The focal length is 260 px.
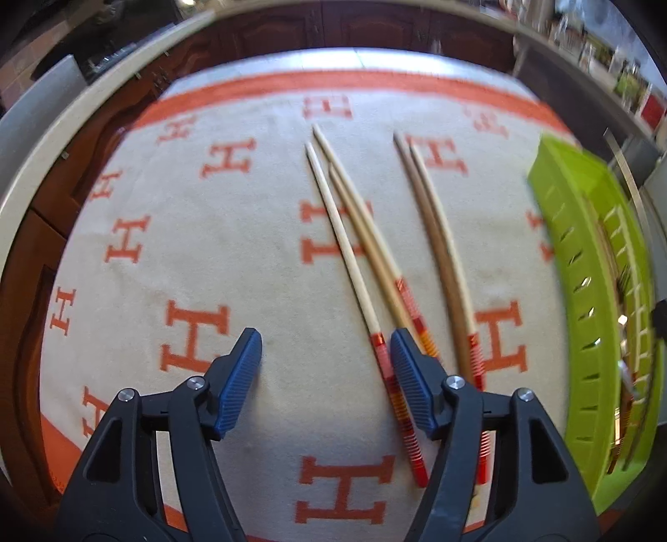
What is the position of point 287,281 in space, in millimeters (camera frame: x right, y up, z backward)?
(-22, -11, -142)

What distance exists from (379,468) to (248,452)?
67 mm

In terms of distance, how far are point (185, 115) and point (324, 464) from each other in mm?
358

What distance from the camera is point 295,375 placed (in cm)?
11.9

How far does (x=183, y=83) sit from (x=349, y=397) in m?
0.503

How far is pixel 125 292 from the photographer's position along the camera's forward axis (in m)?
0.144

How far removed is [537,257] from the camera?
5.47 inches

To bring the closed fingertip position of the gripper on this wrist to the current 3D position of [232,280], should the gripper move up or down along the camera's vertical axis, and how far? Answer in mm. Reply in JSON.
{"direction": "up", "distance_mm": 24}

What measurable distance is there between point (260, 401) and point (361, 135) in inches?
8.07

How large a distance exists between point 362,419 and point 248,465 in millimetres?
66

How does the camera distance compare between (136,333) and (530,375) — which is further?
(136,333)

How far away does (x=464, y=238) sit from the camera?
5.83 inches

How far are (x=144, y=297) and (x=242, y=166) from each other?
0.123 meters

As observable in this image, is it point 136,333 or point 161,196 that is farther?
point 161,196

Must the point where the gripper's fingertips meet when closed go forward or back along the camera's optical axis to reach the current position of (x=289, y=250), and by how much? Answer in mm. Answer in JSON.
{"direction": "forward", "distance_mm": 20}

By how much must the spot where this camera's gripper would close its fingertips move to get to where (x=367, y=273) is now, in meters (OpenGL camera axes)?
(0.023, 0.028, -0.011)

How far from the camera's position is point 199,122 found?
229mm

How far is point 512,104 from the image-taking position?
23.9 cm

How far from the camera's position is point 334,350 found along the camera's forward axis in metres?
0.124

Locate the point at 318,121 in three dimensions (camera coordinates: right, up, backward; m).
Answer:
(-0.007, 0.126, -0.207)

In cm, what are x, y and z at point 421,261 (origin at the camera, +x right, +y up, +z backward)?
(5.5, 0.0, -14.3)

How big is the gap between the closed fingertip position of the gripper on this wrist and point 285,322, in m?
0.022

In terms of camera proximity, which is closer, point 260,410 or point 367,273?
point 260,410

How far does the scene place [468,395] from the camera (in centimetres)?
6.7

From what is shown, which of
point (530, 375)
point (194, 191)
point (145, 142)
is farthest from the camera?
point (145, 142)

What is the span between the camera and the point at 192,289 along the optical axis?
0.143 m

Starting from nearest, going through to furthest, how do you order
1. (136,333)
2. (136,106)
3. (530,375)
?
1. (530,375)
2. (136,333)
3. (136,106)
